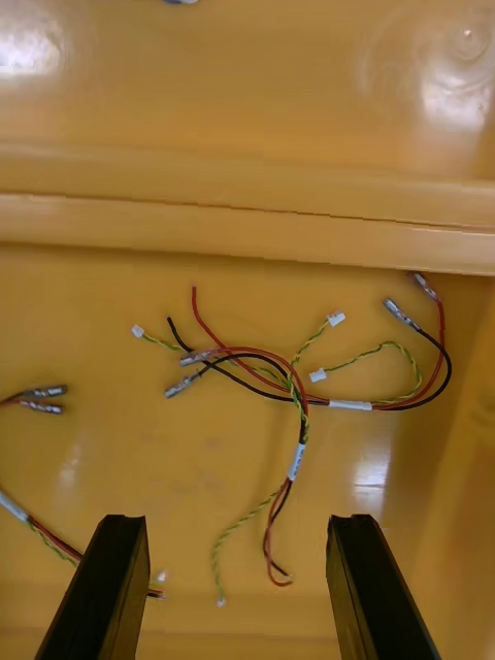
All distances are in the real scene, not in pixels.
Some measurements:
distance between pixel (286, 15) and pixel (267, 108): 3.5 cm
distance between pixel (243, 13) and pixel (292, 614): 34.2 cm
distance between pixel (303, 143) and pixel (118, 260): 10.1 cm
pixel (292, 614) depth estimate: 27.4 cm
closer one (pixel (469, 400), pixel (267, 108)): pixel (267, 108)
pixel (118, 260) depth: 19.5 cm
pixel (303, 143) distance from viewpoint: 18.0 cm
